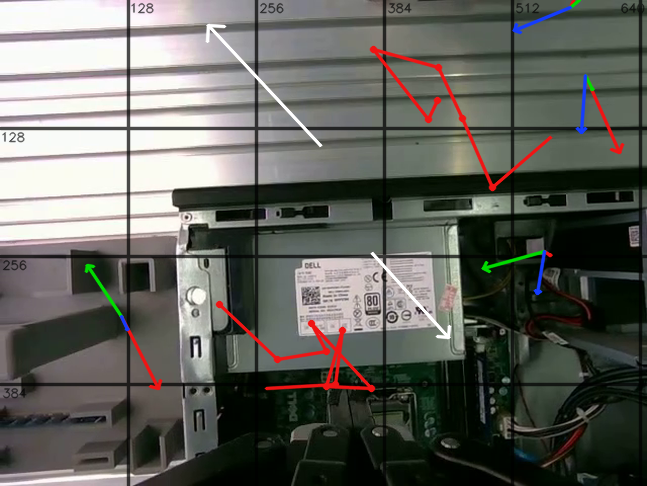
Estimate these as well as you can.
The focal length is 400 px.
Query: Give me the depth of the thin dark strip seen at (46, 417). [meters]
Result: about 0.354 m
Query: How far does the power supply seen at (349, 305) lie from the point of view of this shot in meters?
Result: about 0.223 m
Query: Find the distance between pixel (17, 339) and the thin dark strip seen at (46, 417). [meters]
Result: about 0.167 m
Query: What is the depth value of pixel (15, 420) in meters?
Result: about 0.355 m
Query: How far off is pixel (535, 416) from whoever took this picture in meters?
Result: about 0.378 m
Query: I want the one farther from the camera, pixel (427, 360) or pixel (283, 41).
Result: pixel (283, 41)
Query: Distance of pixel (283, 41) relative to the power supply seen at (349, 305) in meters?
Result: about 0.286 m
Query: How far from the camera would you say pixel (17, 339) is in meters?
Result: about 0.236 m
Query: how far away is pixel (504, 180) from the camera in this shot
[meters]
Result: about 0.217 m
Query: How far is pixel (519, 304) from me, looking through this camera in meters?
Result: about 0.370 m
